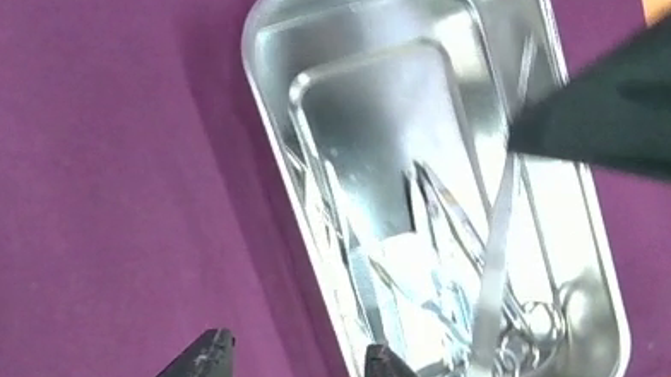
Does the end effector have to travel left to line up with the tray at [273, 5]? yes
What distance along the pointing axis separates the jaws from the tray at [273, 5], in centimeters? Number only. 17.0
